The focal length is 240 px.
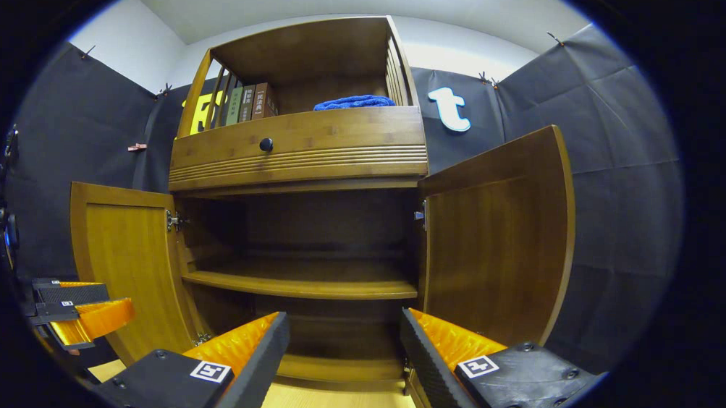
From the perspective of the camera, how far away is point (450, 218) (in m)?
0.278

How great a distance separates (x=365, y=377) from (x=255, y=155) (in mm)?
616

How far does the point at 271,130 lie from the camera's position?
38.3cm

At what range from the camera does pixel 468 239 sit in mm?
235

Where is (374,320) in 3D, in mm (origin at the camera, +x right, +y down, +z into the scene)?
(51, 470, 737)

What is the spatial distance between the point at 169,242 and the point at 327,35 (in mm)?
748

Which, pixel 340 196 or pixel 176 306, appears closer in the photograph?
pixel 176 306

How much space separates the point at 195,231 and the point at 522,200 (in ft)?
2.055

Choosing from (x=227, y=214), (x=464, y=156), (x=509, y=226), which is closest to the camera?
(x=509, y=226)

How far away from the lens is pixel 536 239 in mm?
130

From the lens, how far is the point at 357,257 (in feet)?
2.396

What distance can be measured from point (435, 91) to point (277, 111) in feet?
2.538

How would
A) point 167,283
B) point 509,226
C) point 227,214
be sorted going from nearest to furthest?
point 509,226 < point 167,283 < point 227,214

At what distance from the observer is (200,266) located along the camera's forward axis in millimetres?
464

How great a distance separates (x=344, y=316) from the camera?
2.409 ft

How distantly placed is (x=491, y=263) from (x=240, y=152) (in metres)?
0.430

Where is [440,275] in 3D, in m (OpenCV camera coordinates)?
(0.113, 0.116, 0.307)

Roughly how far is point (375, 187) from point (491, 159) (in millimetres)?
231

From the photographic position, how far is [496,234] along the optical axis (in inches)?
7.19

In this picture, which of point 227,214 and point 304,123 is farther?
point 227,214

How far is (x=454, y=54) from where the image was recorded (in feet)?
3.660

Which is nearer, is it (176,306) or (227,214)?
(176,306)

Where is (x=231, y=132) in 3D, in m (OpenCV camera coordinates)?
(-0.251, -0.161, 0.381)
